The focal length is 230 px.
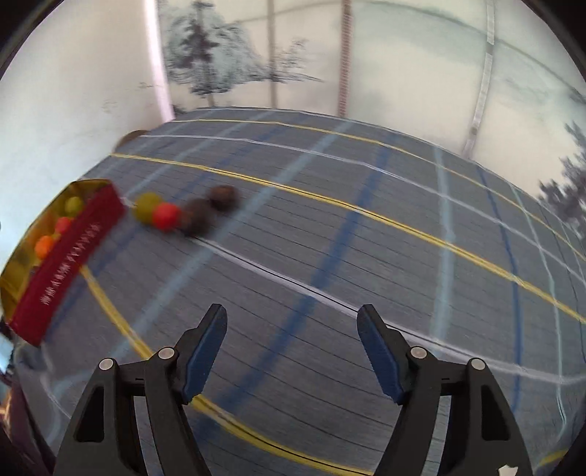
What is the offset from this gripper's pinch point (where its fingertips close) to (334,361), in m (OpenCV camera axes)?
(0.027, 0.037, 0.003)

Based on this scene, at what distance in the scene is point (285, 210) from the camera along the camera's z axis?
232 millimetres

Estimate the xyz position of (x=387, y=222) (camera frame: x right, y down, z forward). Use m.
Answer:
(0.100, -0.028, 0.219)

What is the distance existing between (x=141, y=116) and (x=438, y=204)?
1.962m

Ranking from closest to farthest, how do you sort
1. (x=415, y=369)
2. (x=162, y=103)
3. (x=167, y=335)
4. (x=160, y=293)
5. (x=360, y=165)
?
1. (x=415, y=369)
2. (x=167, y=335)
3. (x=160, y=293)
4. (x=360, y=165)
5. (x=162, y=103)

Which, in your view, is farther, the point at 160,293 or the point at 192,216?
the point at 192,216

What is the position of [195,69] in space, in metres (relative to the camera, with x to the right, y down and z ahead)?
(-0.634, -1.182, 1.031)

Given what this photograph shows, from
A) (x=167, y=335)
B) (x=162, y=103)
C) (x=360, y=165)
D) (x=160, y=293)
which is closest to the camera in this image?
(x=167, y=335)

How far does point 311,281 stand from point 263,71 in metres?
1.226

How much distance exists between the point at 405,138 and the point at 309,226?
0.365 meters

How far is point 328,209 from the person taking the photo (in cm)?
23.2

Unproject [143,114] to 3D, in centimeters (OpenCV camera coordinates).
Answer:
(-116.6, -106.3, 125.4)

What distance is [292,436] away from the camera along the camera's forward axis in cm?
9.9

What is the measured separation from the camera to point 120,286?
0.554 feet

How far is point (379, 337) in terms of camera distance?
0.082 m

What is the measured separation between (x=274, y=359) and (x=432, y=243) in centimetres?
18.5

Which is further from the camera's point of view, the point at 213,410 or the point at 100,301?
the point at 100,301

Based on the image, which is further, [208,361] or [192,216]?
[192,216]

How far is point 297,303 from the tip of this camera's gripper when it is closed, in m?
0.033

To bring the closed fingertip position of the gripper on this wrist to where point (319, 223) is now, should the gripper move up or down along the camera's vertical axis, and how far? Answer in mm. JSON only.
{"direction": "up", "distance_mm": 61}

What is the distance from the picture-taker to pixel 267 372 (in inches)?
5.04

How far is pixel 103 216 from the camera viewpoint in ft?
0.673

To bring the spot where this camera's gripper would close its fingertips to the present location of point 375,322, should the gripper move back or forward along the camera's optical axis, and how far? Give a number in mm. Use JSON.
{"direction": "back", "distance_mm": 38}

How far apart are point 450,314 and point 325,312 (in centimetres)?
10.7

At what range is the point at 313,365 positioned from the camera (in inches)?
5.14

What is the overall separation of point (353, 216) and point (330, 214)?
0.077ft

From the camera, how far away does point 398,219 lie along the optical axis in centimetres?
22.2
